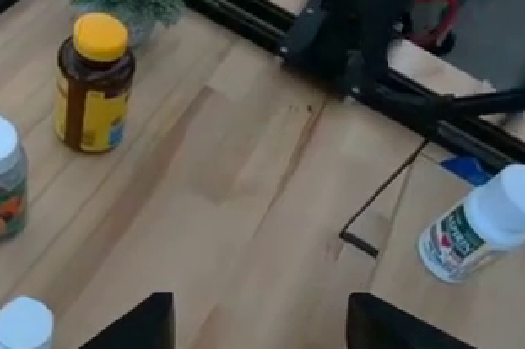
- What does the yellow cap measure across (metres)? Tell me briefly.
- Probably around 0.047 metres.
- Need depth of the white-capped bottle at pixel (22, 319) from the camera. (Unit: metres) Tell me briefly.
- About 0.386 metres from the camera.
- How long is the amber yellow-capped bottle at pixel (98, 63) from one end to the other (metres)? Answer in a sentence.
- My estimate is 0.139 metres.
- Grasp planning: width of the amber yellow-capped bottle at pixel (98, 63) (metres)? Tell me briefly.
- Best guess: 0.067 metres.
